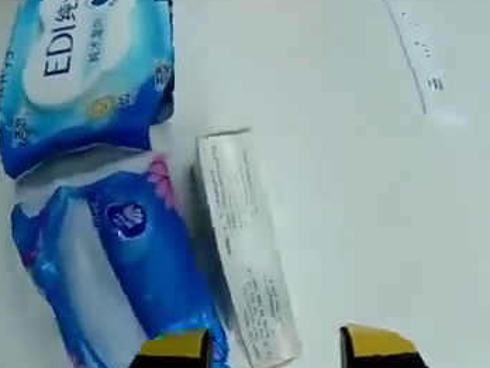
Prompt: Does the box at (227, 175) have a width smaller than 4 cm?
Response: Yep

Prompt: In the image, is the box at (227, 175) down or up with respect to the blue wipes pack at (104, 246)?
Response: up

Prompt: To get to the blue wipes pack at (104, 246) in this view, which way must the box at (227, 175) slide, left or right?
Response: left

